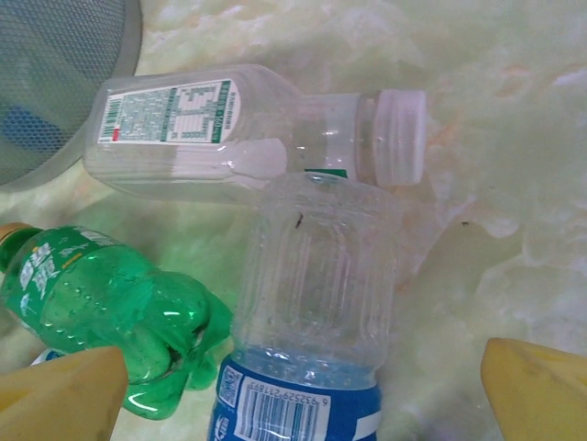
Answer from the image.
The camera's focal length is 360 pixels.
In a photo editor, should I drag the white-labelled bottle near (203, 135) left or right to bring it horizontally closer to the green plastic bottle near (84, 291)? left
Is a left pan the correct fix for the white-labelled bottle near (203, 135) being off-centre? yes
If you covered the half of the photo that does show the green plastic bottle near (84, 291), which half would stay visible, right or left? right
